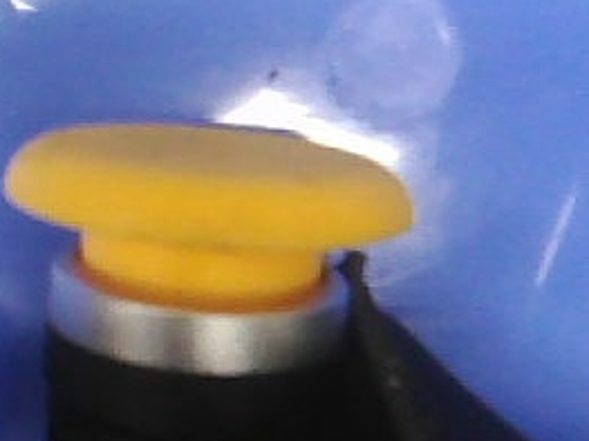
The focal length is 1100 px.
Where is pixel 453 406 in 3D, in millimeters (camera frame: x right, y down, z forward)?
(14, 17, 103)

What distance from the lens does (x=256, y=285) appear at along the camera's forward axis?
10.6 centimetres

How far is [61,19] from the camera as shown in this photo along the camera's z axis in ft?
0.426

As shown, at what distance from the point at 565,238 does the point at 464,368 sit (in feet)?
0.067

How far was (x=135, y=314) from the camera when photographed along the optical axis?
101 mm

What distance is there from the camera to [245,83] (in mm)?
134

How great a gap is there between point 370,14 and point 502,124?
0.069 ft

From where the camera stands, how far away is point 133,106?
13.2cm

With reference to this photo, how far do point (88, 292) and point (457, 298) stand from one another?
0.054m

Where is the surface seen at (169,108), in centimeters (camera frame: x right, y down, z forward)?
(-1.5, -1.4, 13.4)

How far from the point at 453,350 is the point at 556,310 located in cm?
1.4

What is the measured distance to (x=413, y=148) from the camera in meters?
0.138

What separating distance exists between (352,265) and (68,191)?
0.119ft

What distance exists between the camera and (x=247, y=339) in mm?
103

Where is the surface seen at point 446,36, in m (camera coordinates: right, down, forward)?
(0.019, -0.023, 0.137)

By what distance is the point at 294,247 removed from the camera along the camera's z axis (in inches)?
4.10

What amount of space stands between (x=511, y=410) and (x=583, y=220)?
0.025 m

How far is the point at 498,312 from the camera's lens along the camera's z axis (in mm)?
142
